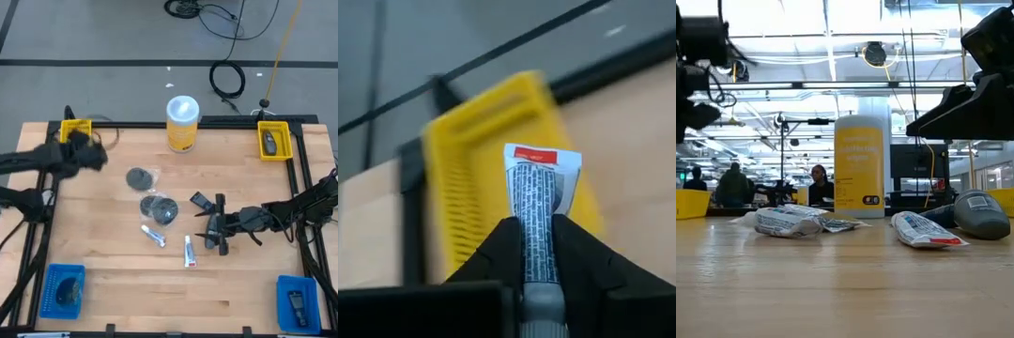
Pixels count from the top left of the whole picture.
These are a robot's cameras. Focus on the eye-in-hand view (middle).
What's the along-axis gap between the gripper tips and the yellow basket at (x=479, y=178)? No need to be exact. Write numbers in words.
eighteen centimetres
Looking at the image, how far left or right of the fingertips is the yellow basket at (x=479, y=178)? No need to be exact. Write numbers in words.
four centimetres left
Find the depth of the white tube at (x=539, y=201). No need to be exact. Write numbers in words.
ten centimetres
